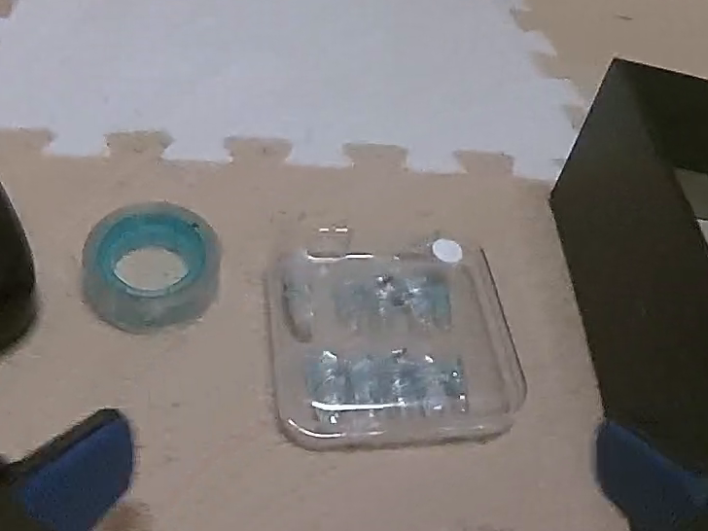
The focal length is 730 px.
1. If this photo were flipped horizontally, which side would the tape roll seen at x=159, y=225 be on, right or left?
right
2. For a grab at the centre of this view, which way should the robot correct to get the tape roll, left or right?
left
